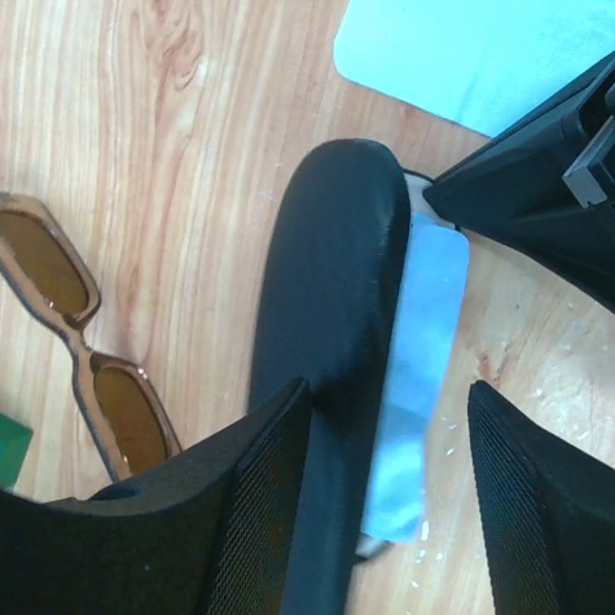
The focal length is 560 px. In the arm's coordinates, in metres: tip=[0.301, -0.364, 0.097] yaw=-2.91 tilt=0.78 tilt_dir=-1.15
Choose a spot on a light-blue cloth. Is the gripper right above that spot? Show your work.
Light-blue cloth: at (473, 58)
Where the gripper would land: (386, 385)
Error right in the image ≈ 0.016 m
Error up in the image ≈ 0.109 m
Image right, in the arm's axes = (cos(yaw), sin(yaw)) = (cos(-2.91), sin(-2.91)) = (-0.973, -0.230)
Image up, in the arm's axes = (-sin(yaw), cos(yaw)) = (0.230, -0.973)
Move = error right × image right + error up × image up = 0.016 × (-0.973, -0.230) + 0.109 × (0.230, -0.973) = (0.010, -0.110) m
New position = tip + move = (0.301, -0.364) + (0.010, -0.110) = (0.311, -0.474) m
Length of the move = √(0.010² + (-0.110)²) = 0.110 m
Lined up (within 0.02 m)? 0.110 ≥ 0.02, so no
